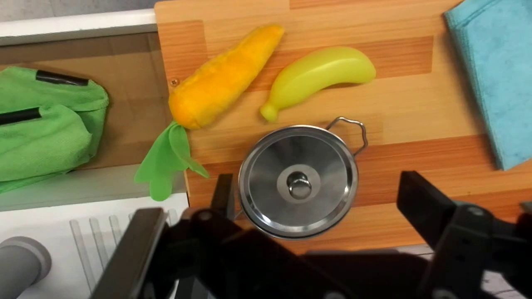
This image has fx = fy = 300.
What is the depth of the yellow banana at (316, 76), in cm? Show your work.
Actual span ≈ 8.3 cm
Endpoints: (268, 97), (366, 56)
Span in pixels = √((366 - 268)² + (97 - 56)²) = 106 px
Depth = focal length × actual span / span in pixels = 300 × 8.3 / 106 = 23.5 cm
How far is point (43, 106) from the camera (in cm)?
32.0
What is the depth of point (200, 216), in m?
0.110
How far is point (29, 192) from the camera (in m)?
0.312
